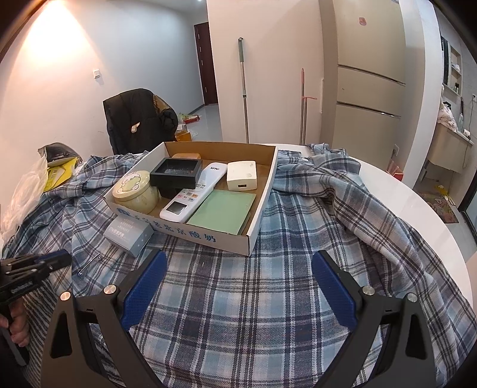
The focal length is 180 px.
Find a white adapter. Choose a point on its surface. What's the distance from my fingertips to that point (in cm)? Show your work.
Where the fingertips would meet: at (239, 249), depth ≈ 12.9 cm
White adapter: at (241, 176), depth ≈ 26.8 cm
Ahead = object depth − fingertip depth = 26.8 − 12.9 = 13.9 cm
Right of the fingertips ≈ 0.5 cm
Down from the fingertips ≈ -7.0 cm
Straight-line distance = √(ahead² + right² + down²) = √(13.9² + 0.5² + (-7.0)²) = 15.6 cm
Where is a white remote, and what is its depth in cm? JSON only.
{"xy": [191, 197], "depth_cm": 25.1}
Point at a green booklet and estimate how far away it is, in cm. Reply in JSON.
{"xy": [222, 212], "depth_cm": 23.9}
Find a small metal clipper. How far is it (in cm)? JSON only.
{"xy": [89, 264], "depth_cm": 18.8}
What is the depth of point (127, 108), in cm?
115.3
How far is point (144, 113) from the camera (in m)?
1.212
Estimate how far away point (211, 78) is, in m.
3.520
